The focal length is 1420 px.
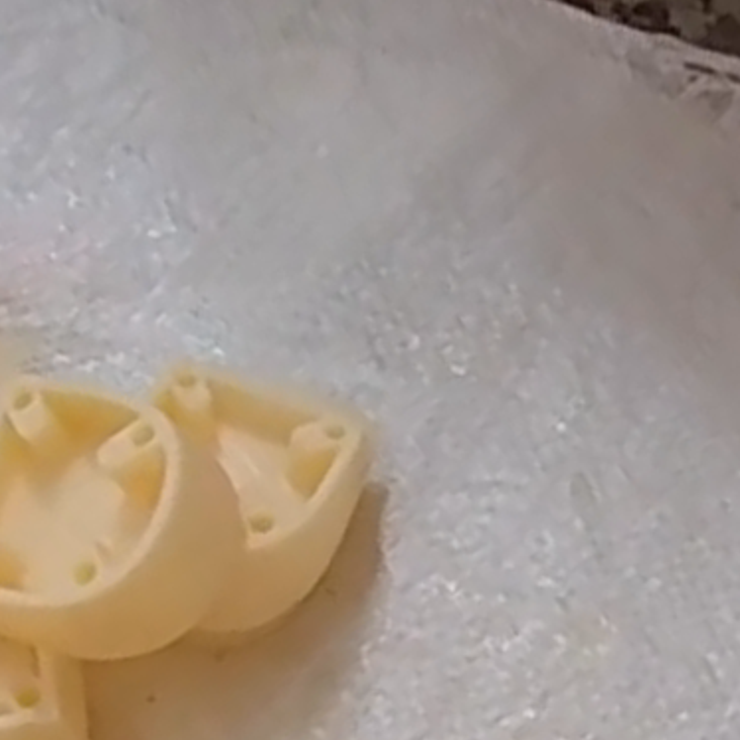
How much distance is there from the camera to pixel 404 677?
29.9 cm

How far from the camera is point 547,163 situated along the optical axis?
0.372 metres

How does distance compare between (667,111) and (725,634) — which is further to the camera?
(667,111)

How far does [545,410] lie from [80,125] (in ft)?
0.468

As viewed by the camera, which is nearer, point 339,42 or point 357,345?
point 357,345

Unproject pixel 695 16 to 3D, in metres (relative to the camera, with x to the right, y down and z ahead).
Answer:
(0.090, -0.098, 0.413)

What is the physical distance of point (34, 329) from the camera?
347 mm

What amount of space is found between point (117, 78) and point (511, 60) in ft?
0.340

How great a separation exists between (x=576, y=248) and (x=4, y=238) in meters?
0.144

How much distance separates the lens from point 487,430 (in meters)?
0.332

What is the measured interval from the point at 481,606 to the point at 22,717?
0.103m

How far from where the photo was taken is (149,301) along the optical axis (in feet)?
1.159

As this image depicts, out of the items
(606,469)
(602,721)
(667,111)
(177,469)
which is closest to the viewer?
(177,469)

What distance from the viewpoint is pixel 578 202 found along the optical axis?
368 mm

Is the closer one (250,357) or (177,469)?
(177,469)

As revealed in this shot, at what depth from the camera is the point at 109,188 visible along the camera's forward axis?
36.6 cm

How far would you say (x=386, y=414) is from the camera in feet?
1.100

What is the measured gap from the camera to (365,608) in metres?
0.310

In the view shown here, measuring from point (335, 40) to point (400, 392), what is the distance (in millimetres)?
106

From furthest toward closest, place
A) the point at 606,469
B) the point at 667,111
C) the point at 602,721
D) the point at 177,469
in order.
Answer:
the point at 667,111 → the point at 606,469 → the point at 602,721 → the point at 177,469

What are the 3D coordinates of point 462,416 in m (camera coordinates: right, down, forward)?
(0.021, 0.011, 0.334)

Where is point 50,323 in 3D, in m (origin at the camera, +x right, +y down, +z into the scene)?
(-0.079, -0.012, 0.348)

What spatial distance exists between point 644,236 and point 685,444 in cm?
6.0
